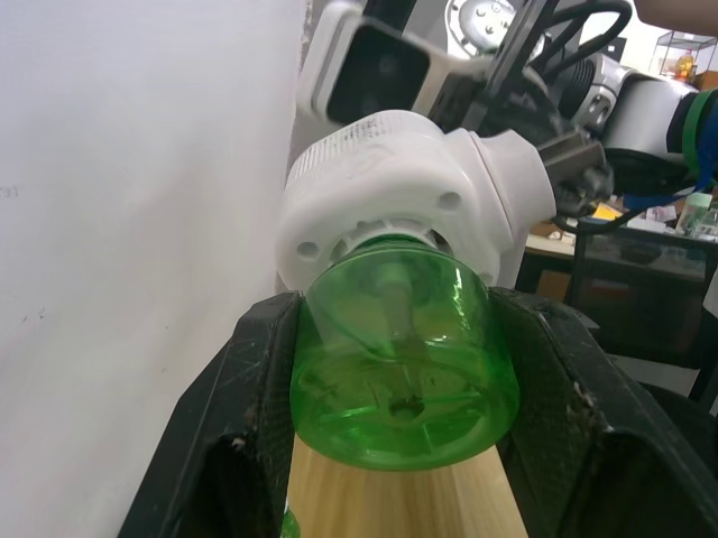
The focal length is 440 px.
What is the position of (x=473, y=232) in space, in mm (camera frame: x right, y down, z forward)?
(29, -9, 112)

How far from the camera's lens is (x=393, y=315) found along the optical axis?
81 mm

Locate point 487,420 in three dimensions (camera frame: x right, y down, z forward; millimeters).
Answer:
(24, 28, 82)

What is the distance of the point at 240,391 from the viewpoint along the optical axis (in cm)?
6.2

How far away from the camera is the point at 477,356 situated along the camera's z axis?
7.6 centimetres

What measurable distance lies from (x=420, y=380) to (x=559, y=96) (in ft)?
0.835

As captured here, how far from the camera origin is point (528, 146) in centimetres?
12.8

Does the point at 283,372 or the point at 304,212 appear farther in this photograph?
the point at 304,212

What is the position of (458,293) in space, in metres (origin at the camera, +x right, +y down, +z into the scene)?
(0.019, 0.005, 0.086)

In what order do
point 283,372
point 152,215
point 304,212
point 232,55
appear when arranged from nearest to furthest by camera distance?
point 283,372 < point 304,212 < point 152,215 < point 232,55

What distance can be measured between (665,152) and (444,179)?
0.817 feet

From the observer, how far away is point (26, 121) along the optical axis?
195 mm

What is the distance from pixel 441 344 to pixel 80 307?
24.7 centimetres

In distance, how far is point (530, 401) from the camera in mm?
74

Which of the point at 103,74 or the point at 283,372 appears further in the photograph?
the point at 103,74

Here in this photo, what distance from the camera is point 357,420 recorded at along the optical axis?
0.281 feet

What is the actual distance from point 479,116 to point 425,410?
0.416 ft

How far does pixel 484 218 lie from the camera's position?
0.113 meters

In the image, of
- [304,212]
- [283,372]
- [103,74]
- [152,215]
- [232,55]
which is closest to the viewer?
[283,372]

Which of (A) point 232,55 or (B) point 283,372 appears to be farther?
(A) point 232,55

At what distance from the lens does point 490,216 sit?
0.114 meters

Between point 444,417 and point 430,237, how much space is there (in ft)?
0.152
